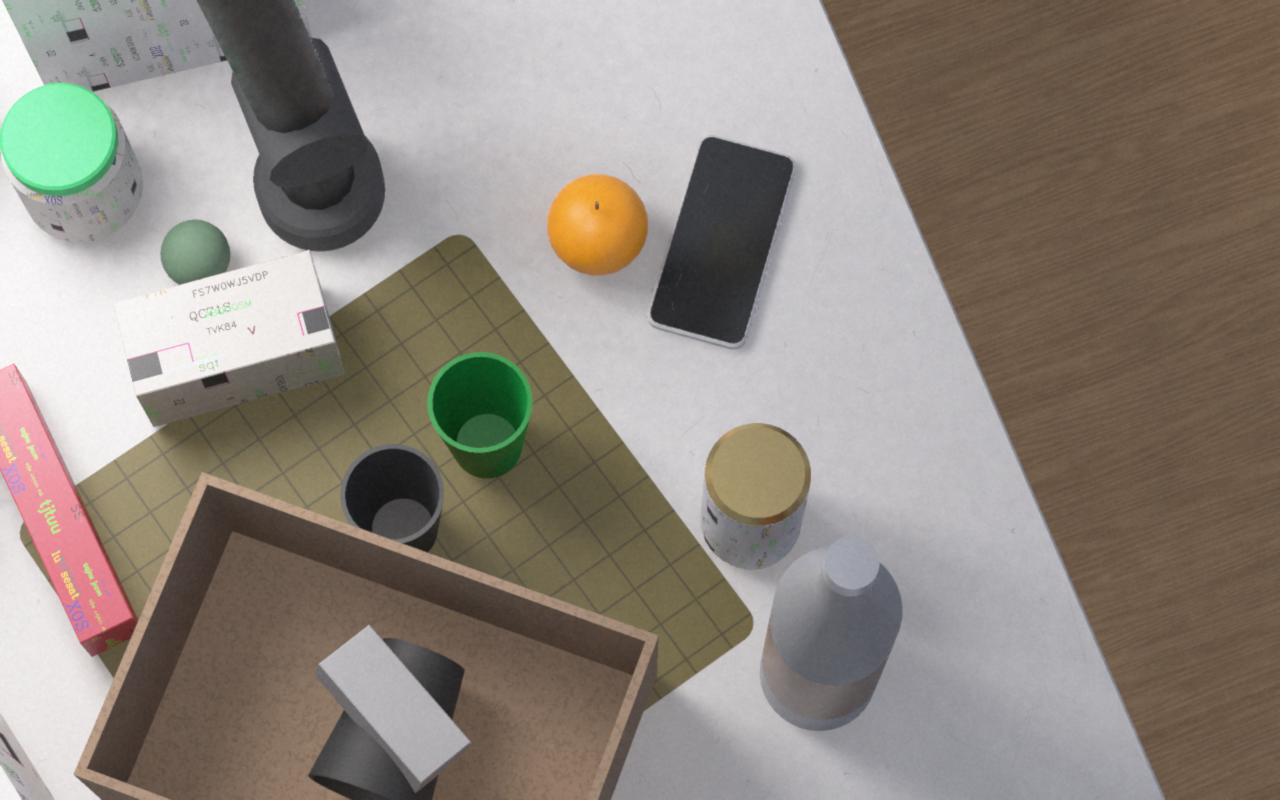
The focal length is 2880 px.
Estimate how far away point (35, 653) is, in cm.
186.6
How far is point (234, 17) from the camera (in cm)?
161.3
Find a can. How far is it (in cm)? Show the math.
Position in the image: (754, 495)
Opposite edges: (703, 485), (805, 506)
Apparent size = sqrt((805 - 703)**2 + (506 - 485)**2) = 104 px
Physical size ~ 6.4 cm
Distance = focal length * physical size / apparent size = 2880 * 6.4 / 104 = 177.2 cm
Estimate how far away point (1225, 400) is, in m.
2.594
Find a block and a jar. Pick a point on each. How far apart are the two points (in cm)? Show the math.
Block: pixel (392, 707), depth ~ 176.6 cm
Jar: pixel (70, 162), depth ~ 186.1 cm
Offset across the image ~ 40.5 cm
Depth offset = 186.1 - 176.6 = 9.5 cm
Total distance = sqrt(offset across the image**2 + depth offset**2) = sqrt(40.5**2 + 9.5**2) = 41.6 cm
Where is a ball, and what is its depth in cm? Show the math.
Position in the image: (194, 251)
Opposite edges: (161, 258), (226, 241)
Apparent size = sqrt((226 - 161)**2 + (258 - 241)**2) = 67 px
Physical size ~ 4.4 cm
Distance = focal length * physical size / apparent size = 2880 * 4.4 / 67 = 189.1 cm
